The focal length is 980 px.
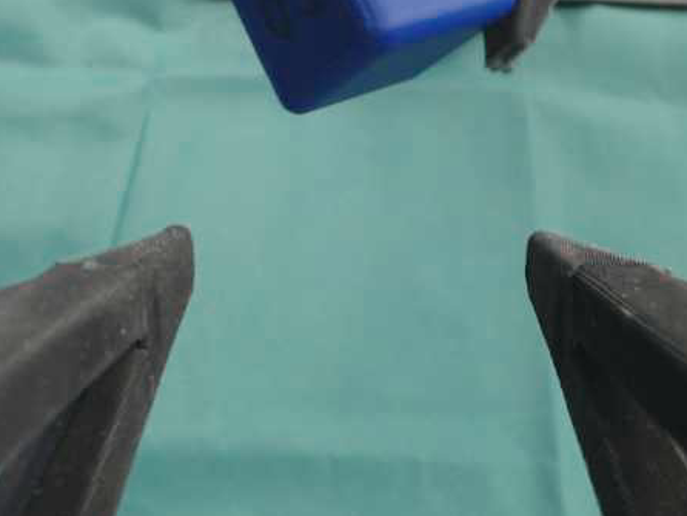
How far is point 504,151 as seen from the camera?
1.951 ft

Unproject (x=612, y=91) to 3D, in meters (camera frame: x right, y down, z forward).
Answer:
(0.174, -0.108, 0.630)

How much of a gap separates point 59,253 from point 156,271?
1.374 ft

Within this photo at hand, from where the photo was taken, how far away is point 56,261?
21.14 inches

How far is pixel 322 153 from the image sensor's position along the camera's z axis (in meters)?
0.590

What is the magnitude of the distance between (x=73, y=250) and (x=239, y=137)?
0.123m

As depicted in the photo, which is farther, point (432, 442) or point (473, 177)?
point (473, 177)

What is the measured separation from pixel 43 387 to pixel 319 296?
424 mm

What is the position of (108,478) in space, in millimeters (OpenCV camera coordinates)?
(-31, 29, 131)

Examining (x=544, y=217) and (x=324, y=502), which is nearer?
(x=324, y=502)

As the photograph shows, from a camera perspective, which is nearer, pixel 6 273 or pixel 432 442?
pixel 432 442

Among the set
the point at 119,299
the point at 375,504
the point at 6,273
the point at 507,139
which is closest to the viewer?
the point at 119,299

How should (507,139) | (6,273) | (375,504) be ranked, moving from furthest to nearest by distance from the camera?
(507,139)
(6,273)
(375,504)

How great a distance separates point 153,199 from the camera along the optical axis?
565 mm

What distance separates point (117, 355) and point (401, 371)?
379 mm

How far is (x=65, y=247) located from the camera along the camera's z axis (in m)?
0.543

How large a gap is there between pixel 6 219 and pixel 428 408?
260mm

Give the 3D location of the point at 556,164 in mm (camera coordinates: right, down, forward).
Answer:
(129, -57, 590)

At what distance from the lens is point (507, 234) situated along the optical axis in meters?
0.556

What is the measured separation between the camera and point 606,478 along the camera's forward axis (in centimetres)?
13.3

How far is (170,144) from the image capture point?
1.942 ft

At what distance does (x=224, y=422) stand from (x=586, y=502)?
0.572ft

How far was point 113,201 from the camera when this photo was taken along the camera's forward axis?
564mm
